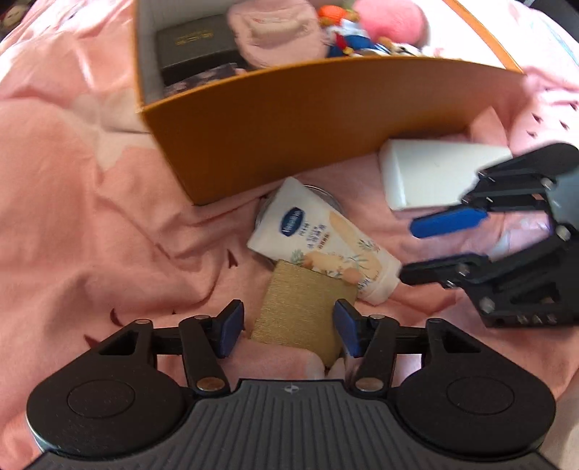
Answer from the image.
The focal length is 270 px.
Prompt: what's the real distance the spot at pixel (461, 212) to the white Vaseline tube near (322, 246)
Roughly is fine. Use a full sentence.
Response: The distance from the spot at pixel (461, 212) to the white Vaseline tube near (322, 246) is 10cm.

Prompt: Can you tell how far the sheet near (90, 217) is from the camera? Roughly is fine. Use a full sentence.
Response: The depth at the sheet near (90, 217) is 16cm.

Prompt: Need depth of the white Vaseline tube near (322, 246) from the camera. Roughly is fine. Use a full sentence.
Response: The distance from the camera to the white Vaseline tube near (322, 246) comes out to 19cm.

